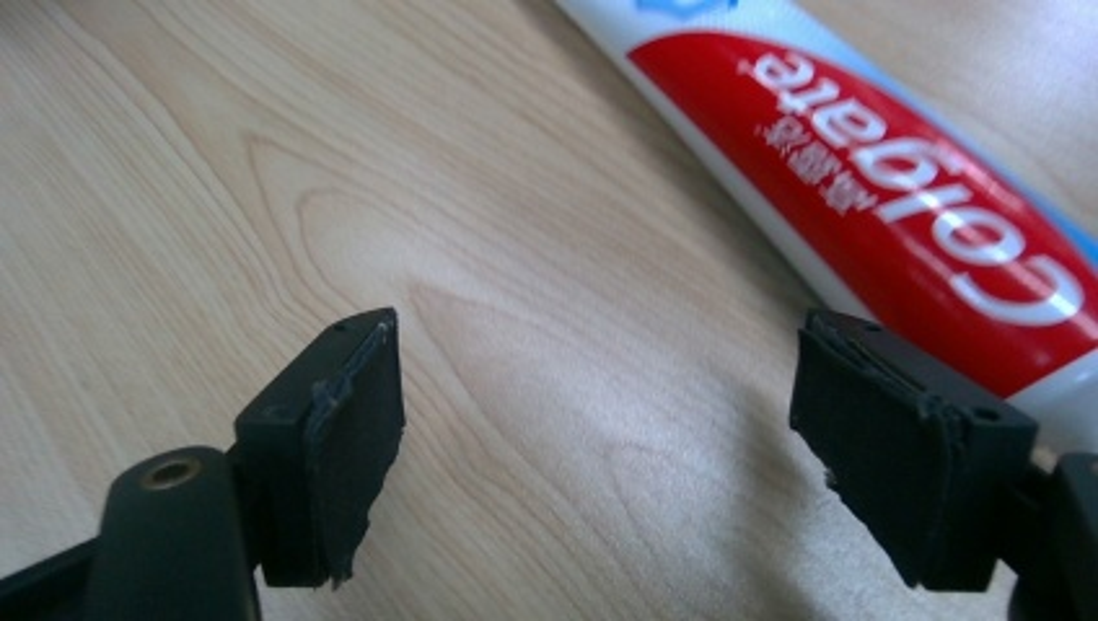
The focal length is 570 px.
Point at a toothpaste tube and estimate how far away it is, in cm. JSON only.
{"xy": [928, 247], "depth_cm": 9.3}
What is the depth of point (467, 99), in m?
0.16
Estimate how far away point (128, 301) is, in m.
0.14
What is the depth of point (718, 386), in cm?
11.8
